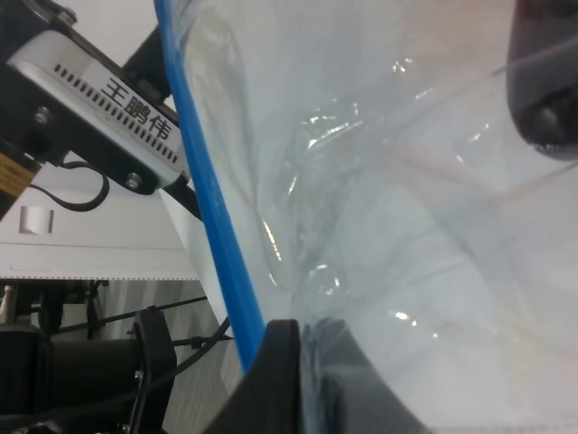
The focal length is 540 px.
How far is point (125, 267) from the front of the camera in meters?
1.617

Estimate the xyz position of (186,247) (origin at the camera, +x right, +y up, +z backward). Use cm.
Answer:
(-12.4, -3.3, -67.2)

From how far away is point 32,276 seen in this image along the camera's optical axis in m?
1.529

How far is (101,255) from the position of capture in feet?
5.140

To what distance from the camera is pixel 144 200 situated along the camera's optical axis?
1462 millimetres

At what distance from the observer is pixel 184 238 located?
682 mm

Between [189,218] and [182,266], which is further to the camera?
[182,266]

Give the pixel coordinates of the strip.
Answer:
(209, 181)

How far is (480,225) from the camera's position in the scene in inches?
9.99

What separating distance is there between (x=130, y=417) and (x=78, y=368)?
0.084 meters

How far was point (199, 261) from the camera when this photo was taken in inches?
24.63

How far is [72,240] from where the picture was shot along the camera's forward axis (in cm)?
150.4

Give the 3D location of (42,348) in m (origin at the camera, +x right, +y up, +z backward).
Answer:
(-0.236, -0.124, -0.531)

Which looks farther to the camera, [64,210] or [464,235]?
[64,210]

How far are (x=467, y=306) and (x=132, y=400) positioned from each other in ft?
1.427

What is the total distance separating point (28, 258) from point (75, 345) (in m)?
1.045

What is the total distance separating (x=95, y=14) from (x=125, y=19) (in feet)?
0.130

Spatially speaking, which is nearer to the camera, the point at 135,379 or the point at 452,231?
the point at 452,231
